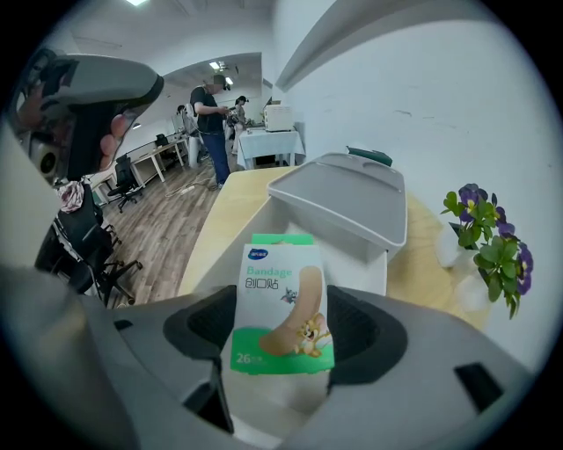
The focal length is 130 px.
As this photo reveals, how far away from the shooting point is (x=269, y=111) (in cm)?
103.3

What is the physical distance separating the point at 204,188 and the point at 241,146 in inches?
45.21

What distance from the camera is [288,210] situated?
21.6cm

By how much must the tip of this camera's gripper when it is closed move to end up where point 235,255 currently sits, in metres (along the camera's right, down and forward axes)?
(-0.047, -0.014, 0.045)

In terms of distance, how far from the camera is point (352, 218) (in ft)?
0.452

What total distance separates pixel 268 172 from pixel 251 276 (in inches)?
15.58

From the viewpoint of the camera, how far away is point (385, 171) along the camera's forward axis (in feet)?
0.750

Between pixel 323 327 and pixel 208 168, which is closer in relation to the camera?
pixel 323 327

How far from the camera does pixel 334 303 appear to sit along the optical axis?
0.247 feet

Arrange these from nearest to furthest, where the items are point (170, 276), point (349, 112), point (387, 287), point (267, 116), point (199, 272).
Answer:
point (387, 287) → point (199, 272) → point (349, 112) → point (170, 276) → point (267, 116)

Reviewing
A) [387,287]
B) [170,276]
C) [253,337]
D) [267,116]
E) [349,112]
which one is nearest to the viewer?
[253,337]

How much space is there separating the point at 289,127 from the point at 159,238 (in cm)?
183.3

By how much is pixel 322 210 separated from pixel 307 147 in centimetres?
135.0

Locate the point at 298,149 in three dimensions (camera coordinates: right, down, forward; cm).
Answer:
(19.0, -77.1, 129.0)

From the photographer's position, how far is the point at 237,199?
0.324 metres

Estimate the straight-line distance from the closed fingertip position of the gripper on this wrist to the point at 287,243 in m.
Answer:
0.038

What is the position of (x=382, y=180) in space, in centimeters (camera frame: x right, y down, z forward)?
(18.2, -7.6, 19.9)

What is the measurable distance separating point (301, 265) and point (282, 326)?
0.047m

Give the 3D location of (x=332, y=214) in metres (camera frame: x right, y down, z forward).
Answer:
(0.058, -0.010, 0.142)

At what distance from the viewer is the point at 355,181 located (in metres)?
0.200

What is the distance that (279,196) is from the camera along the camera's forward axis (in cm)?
18.8

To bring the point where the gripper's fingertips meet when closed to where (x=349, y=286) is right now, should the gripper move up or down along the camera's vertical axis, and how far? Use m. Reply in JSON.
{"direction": "down", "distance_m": 0.028}

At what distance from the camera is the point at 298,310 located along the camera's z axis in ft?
0.277

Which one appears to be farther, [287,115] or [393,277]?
[287,115]

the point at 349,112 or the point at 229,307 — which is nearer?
the point at 229,307

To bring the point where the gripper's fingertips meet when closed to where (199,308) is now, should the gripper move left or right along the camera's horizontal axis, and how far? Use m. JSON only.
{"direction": "left", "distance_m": 0.033}

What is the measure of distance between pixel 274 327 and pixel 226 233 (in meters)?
0.201
